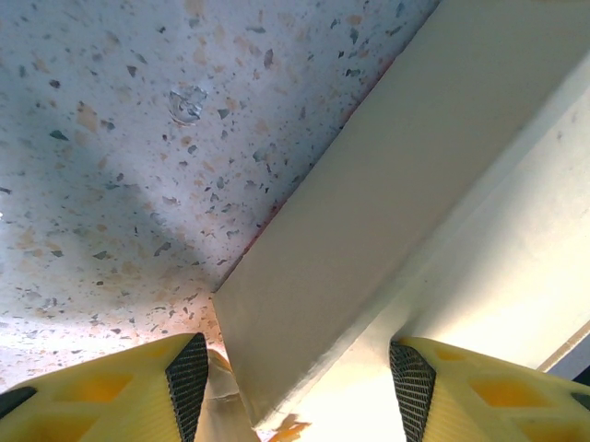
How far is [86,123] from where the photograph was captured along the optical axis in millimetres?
68

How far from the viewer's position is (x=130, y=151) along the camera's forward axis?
0.243ft

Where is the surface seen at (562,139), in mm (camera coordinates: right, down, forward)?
(50, -15, 66)

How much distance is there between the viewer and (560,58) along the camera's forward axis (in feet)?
0.202

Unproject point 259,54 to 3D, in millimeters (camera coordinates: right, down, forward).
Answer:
(-7, -35, 75)

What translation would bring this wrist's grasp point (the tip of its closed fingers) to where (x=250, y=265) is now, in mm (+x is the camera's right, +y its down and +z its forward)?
(-14, -22, 6)

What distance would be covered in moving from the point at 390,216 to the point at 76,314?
0.264 feet

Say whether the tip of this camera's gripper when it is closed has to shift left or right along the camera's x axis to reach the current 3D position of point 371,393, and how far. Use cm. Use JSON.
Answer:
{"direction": "right", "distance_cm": 2.0}

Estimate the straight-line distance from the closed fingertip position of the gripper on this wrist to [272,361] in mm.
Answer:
15

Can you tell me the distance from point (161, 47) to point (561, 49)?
71 millimetres

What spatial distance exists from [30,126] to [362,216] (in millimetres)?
66

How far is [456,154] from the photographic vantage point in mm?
68

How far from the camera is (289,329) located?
79mm

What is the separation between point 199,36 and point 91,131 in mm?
28

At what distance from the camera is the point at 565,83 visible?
6.1cm

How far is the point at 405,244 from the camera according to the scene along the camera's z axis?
67 mm

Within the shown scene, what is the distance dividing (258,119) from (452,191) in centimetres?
4.5

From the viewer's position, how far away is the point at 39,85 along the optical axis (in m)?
0.061

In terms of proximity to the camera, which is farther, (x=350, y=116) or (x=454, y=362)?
(x=350, y=116)

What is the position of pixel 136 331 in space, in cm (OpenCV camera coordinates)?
(-4.5, 3.2, 10.2)

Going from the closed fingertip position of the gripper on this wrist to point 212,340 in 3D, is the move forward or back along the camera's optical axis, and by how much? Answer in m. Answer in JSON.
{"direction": "forward", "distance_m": 0.025}

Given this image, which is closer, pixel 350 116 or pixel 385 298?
pixel 385 298

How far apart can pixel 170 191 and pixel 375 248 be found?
1.89 inches

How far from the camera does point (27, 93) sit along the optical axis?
6.1 centimetres
